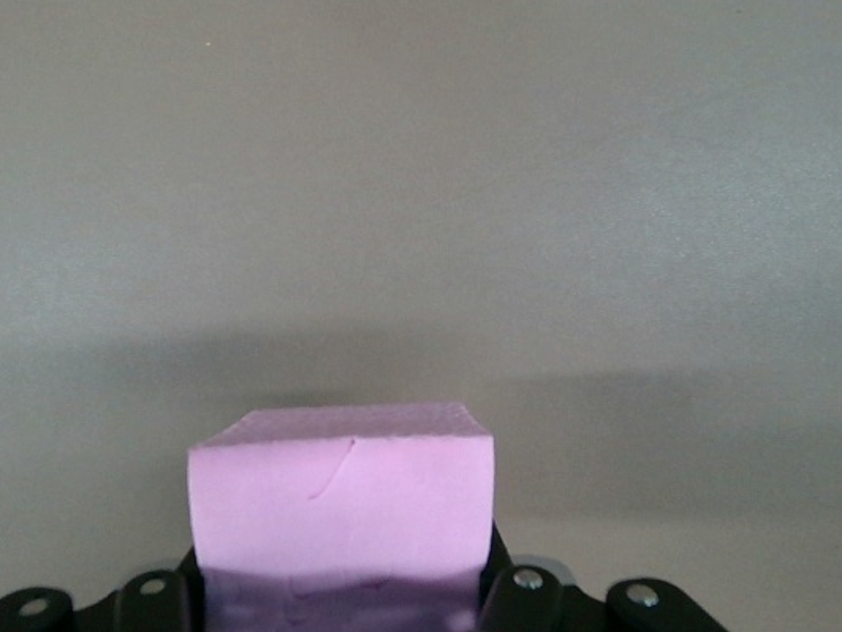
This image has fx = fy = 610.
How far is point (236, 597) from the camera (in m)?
0.117
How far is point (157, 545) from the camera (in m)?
0.312
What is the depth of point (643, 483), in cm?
28.1
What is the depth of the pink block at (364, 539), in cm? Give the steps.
Physical size ≈ 5.7 cm
Edges: (195, 539), (489, 539)
Apparent size = 489 - 195 = 294 px
Distance from the camera = focal length × physical size / apparent size = 610 × 5.7 / 294 = 11.8 cm
